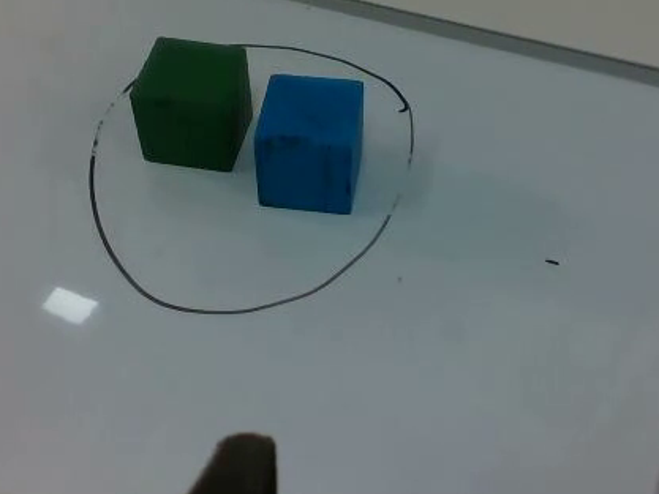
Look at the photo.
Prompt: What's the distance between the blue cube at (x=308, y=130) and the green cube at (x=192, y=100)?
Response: 2.6 inches.

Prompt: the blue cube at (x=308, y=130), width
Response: 2.1 inches.

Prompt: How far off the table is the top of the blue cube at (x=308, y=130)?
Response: 2.2 inches.

